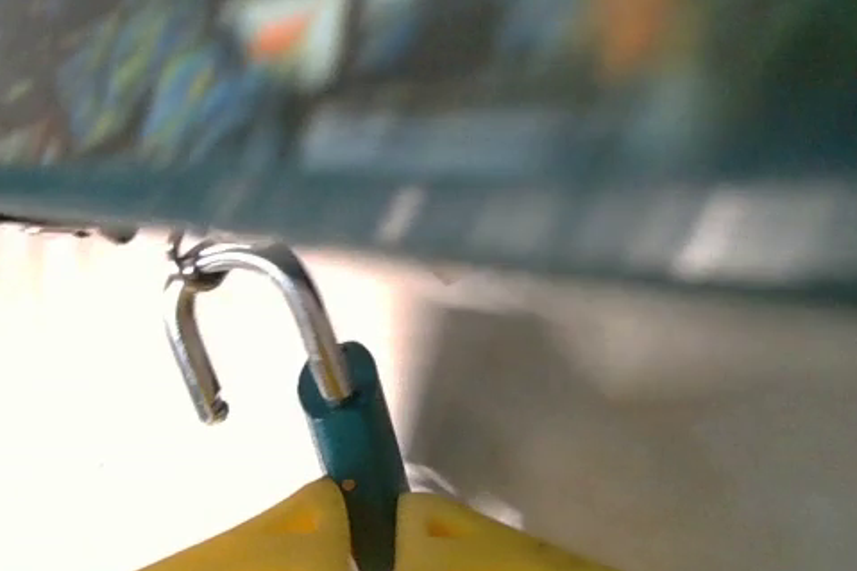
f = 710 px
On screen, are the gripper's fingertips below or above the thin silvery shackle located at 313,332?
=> below
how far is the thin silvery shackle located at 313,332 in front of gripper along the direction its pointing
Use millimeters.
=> 7
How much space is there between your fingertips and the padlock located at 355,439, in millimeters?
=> 12
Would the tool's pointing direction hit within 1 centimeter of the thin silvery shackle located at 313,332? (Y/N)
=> N
